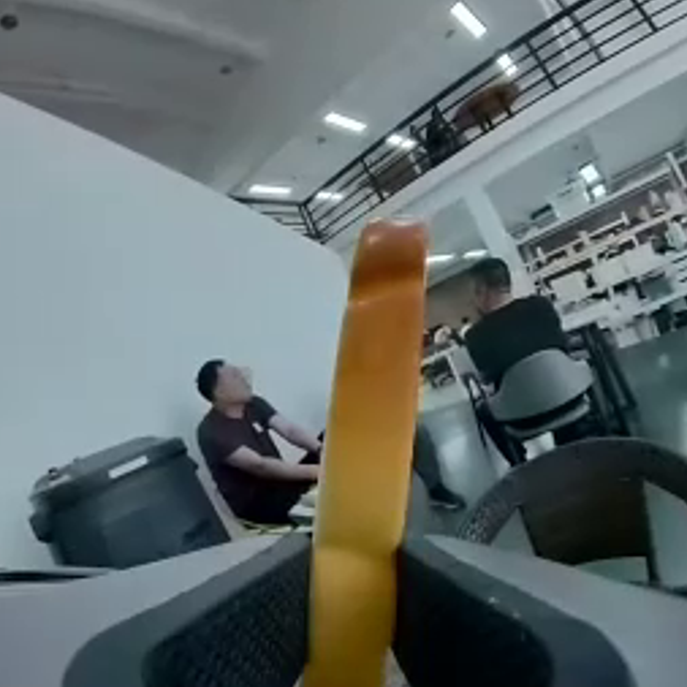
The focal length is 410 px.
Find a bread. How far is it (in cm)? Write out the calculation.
Pixel: (354, 457)
Endpoints: (324, 463), (410, 473)
Size in pixels = sqrt((410 - 324)^2 + (473 - 463)^2) = 87 px
Real size: about 2.3 cm
Depth = focal length * real size / size in pixels = 410 * 2.3 / 87 = 10.8 cm
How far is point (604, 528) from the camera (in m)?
0.74
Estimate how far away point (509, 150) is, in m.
4.18
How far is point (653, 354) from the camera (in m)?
3.27
